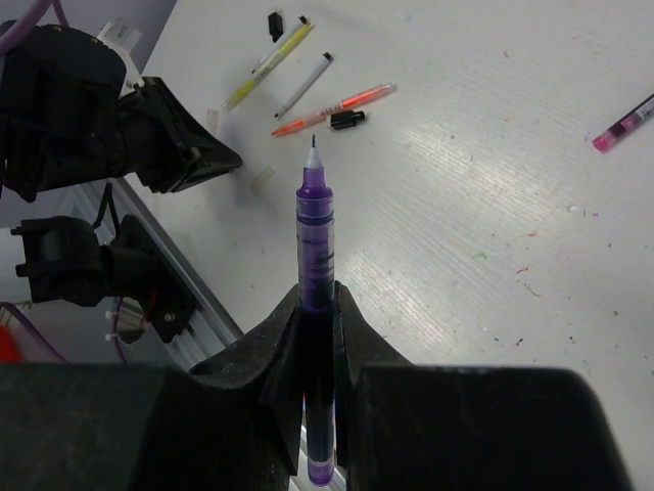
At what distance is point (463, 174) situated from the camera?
0.328 m

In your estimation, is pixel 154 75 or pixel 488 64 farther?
pixel 154 75

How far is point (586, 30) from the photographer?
29.1 cm

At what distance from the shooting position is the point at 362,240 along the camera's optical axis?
0.371 metres

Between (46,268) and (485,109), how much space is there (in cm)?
43.1

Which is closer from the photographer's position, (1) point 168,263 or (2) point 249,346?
(2) point 249,346

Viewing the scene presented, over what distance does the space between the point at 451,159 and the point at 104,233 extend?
531 mm

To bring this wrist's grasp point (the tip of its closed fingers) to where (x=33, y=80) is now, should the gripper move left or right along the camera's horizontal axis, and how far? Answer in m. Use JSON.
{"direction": "left", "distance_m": 0.186}

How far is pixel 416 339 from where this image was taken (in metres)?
0.332

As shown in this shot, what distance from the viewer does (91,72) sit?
10.39 inches

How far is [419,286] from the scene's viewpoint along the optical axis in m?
0.337

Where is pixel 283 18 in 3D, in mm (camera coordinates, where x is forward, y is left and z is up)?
(463, 60, 261)

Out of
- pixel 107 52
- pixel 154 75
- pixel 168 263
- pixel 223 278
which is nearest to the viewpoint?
pixel 107 52

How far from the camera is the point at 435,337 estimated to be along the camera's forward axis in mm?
324

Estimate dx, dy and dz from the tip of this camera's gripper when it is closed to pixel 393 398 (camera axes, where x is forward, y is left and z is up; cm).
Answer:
(-11.6, -1.0, 0.5)

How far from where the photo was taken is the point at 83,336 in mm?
609

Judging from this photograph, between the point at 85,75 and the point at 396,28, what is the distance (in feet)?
0.885

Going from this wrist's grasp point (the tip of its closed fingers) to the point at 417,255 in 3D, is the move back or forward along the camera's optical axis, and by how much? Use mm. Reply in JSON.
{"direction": "forward", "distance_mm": 191}

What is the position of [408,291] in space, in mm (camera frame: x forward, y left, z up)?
(341, -62, -40)

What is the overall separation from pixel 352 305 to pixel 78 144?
0.938 feet

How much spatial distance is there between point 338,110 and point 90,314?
49.2cm

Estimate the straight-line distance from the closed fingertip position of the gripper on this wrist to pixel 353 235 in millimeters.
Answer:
231

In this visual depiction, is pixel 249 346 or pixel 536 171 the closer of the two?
pixel 249 346

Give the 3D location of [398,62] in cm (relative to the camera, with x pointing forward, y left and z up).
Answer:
(37.4, -5.9, 16.9)

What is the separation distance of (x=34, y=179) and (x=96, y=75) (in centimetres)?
9.7

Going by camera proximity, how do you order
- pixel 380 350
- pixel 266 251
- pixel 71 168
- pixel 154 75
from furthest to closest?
pixel 154 75
pixel 266 251
pixel 71 168
pixel 380 350

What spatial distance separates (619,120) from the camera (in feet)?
0.887
